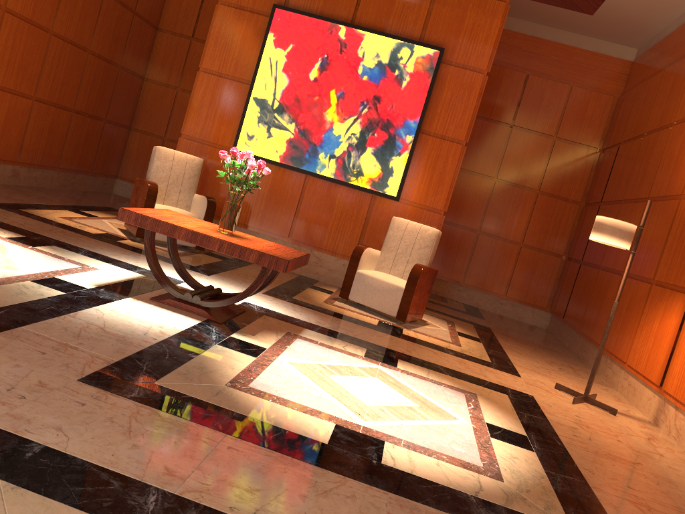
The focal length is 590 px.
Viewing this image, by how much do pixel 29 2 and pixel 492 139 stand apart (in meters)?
6.10

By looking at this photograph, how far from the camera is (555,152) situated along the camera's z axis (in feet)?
27.9

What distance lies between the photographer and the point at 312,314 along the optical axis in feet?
16.2

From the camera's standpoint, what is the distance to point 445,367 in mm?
4468

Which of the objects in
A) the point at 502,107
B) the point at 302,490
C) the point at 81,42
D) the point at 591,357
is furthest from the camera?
the point at 502,107

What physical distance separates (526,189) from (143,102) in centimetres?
601

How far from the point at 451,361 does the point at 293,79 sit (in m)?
3.67

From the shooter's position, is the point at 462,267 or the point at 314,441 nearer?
the point at 314,441

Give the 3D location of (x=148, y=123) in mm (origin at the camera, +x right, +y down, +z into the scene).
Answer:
(-3049, -1722, 9301)

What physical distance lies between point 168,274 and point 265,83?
285cm

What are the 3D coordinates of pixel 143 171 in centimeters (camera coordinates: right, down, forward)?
(-313, -97, 933)

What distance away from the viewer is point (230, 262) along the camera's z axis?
6249mm

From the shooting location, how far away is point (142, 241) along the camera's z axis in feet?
19.5

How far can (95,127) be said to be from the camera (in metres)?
8.40

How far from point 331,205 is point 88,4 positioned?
13.3ft

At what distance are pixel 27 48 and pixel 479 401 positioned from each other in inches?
242

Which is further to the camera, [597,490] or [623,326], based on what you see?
[623,326]

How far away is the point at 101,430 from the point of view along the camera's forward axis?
6.75 ft

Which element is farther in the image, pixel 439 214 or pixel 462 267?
pixel 462 267

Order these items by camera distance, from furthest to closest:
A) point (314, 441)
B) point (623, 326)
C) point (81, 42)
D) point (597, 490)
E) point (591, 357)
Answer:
point (81, 42) > point (591, 357) > point (623, 326) > point (597, 490) > point (314, 441)

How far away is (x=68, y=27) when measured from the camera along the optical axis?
23.7 ft

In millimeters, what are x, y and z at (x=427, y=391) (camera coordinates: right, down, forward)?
(527, 984, 3694)

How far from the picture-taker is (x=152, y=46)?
364 inches
